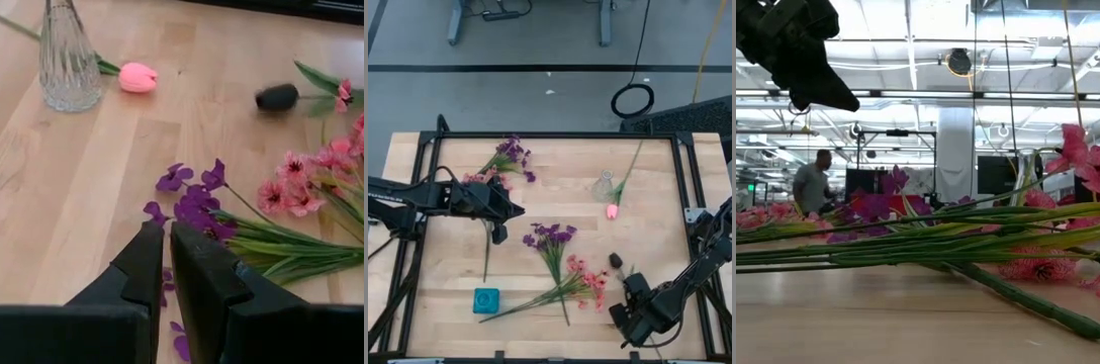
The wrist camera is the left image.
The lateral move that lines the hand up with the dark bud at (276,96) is 14 cm to the right.
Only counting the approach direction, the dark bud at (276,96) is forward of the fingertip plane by 28 cm.
